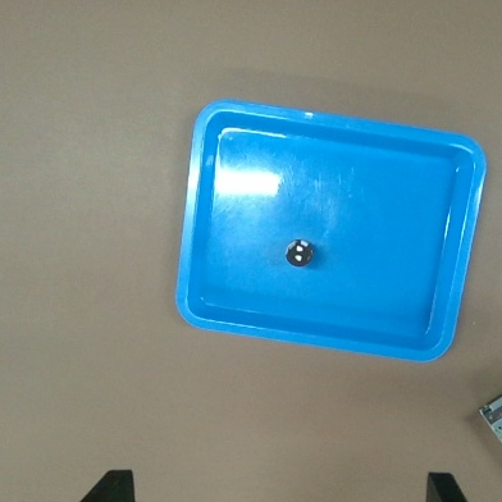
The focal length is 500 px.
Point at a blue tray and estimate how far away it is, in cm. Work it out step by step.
Location: (379, 197)
Endpoints: (186, 209), (469, 252)
Span in the image = √((469 − 186)² + (252 − 209)²) = 286 px
Actual span ≈ 33.2 cm
Depth = focal length × actual span / span in the image = 500 × 33.2 / 286 = 58.0 cm
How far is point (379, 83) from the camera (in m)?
0.573
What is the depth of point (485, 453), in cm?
64.6
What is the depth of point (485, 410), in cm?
62.7
